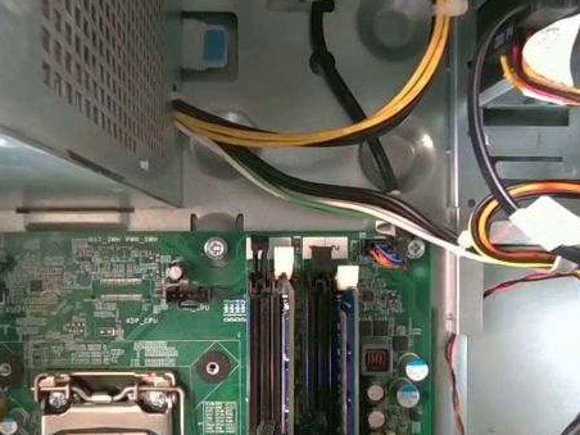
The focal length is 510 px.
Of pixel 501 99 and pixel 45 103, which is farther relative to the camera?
pixel 501 99

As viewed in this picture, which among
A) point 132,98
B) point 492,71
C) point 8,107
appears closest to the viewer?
point 8,107

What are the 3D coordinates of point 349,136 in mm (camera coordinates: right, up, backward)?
(18, 25, -161)

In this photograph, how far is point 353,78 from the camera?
0.659 ft

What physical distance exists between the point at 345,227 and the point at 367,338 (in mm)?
41

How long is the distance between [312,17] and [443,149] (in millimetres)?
71

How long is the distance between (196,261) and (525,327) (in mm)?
133

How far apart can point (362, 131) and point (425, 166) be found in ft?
0.170

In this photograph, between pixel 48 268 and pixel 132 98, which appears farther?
pixel 48 268

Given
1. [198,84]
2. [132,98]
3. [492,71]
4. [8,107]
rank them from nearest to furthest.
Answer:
1. [8,107]
2. [132,98]
3. [492,71]
4. [198,84]

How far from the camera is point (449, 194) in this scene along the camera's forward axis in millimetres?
200

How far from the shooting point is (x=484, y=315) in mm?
204

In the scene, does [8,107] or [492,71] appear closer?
[8,107]

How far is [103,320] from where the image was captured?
178 millimetres

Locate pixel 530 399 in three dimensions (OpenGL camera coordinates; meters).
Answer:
(0.097, -0.074, -0.206)

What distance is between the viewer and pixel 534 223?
0.411 ft

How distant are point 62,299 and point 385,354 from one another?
0.118m

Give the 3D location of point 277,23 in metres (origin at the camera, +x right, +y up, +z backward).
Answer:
(-0.005, 0.074, -0.199)

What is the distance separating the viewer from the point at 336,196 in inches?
7.34

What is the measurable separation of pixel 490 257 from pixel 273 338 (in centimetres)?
7.6

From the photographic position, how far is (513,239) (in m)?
0.166

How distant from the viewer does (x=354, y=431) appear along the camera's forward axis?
0.162 metres

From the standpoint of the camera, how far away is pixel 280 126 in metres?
0.198
